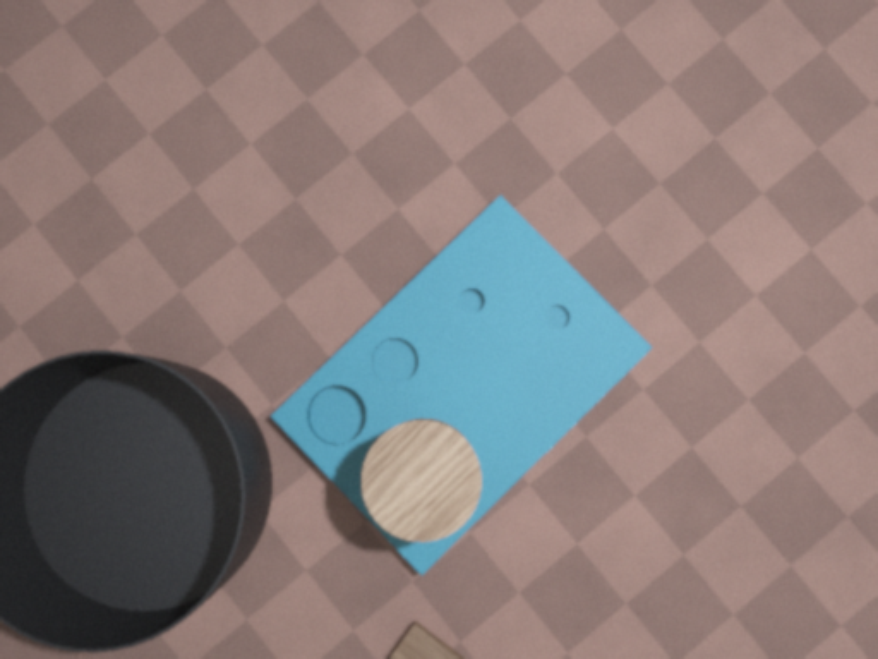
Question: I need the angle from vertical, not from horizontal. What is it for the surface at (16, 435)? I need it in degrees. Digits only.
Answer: 1

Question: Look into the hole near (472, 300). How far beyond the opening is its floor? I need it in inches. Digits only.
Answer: 0.2

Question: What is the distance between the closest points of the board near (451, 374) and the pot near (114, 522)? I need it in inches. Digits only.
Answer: 0.3

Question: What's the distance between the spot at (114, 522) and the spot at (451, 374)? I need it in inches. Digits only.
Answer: 6.2

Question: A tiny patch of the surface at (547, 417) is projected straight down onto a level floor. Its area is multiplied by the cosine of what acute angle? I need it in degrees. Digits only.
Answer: 0

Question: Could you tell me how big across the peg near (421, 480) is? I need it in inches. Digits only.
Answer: 1.8

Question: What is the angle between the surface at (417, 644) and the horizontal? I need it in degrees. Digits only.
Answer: 0

